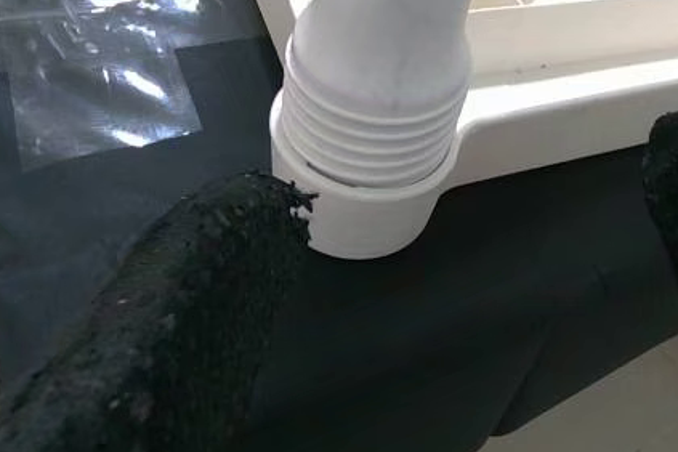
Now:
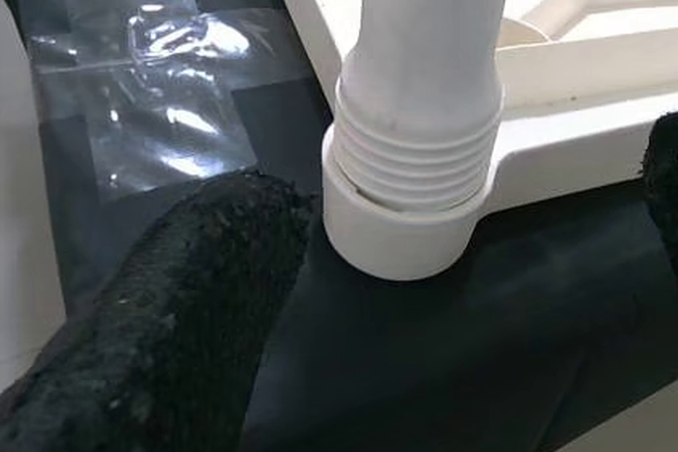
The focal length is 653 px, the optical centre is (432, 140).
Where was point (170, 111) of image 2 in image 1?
[106, 69]
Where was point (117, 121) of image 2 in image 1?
[45, 79]
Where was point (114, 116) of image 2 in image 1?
[42, 73]
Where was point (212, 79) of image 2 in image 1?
[154, 35]
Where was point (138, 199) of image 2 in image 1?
[67, 167]
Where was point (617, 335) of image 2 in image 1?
[581, 316]
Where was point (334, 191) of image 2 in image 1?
[283, 165]
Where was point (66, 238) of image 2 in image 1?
out of view
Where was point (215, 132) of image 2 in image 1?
[156, 94]
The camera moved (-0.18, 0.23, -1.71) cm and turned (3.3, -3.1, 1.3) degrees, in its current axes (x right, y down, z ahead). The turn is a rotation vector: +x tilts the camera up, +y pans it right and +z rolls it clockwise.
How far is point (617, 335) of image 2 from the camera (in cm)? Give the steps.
In image 1: (581, 316)
Lens distortion: small
Corrected for the turn = (581, 316) rotated by (-3.3, 3.1, -1.3) degrees = (626, 356)
Parallax in y = 356 − 335 = 21 px
Pixels from centre = 356 − 140 = 216 px
Depth = (focal length × move down − pixels from centre × move ahead) / parallax = (653 × 0.23 − 216 × (-1.71)) / 21 = (150.19 − (-369.36)) / 21 = 519.55 / 21 = 24.7 cm
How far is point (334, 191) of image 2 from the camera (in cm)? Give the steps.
In image 1: (283, 165)
Lens distortion: small
Corrected for the turn = (283, 165) rotated by (-3.3, 3.1, -1.3) degrees = (320, 205)
Parallax in x = 320 − 334 = -14 px
Pixels from centre = 320 − 432 = -112 px
Depth = (focal length × move right − pixels from centre × move ahead) / parallax = (653 × (-0.18) − (-112) × (-1.71)) / (-14) = (-117.54 − 191.52) / (-14) = -309.06 / (-14) = 22.1 cm
